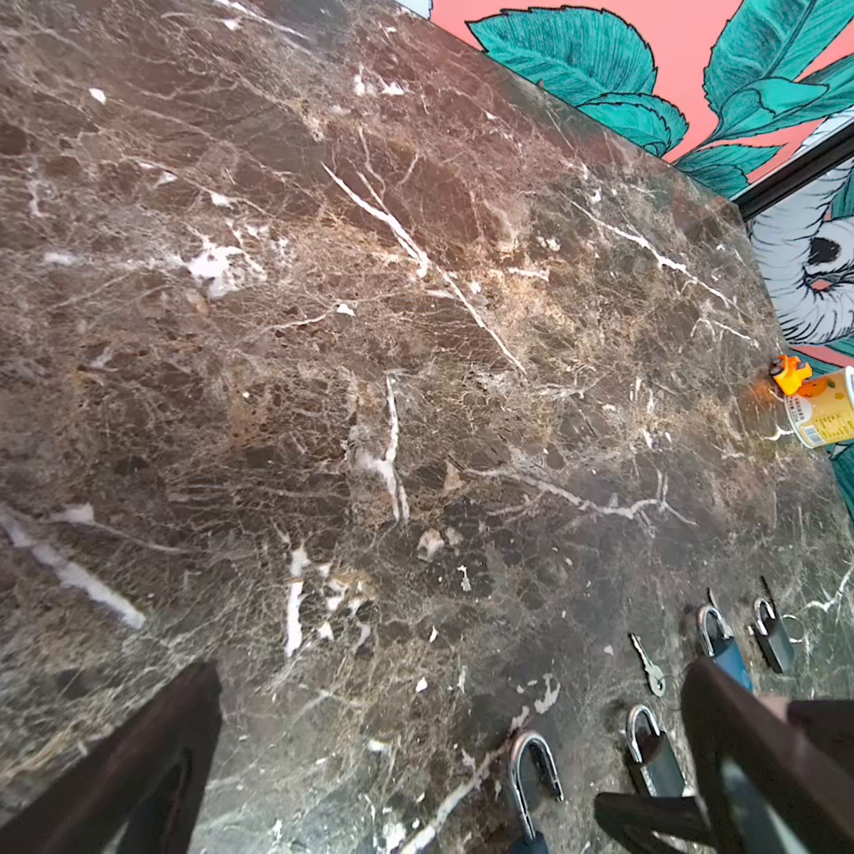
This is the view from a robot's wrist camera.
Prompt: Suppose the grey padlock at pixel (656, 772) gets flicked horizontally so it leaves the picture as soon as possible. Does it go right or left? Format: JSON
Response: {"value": "right"}

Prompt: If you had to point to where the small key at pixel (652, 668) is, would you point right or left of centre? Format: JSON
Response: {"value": "right"}

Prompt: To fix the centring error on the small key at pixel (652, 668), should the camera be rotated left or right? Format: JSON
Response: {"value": "right"}

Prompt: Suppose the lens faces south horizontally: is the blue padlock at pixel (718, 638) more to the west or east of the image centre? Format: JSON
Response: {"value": "west"}

